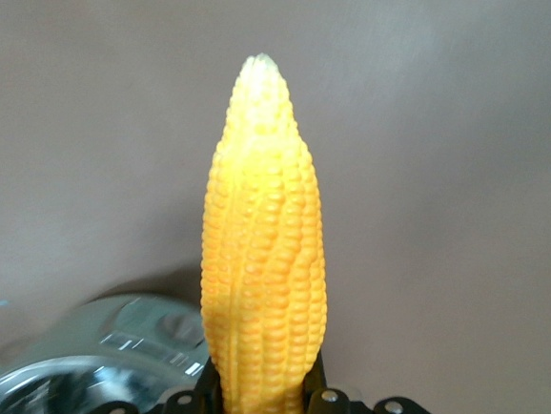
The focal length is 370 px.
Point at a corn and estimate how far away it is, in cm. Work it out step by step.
Location: (264, 298)
Edges: (203, 256), (323, 256)
Apparent span = 323 - 203 = 120 px
True span ≈ 4.3 cm
Distance = focal length * true span / apparent span = 370 * 4.3 / 120 = 13.3 cm
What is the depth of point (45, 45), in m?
0.33
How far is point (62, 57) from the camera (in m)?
0.33
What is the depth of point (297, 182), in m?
0.12
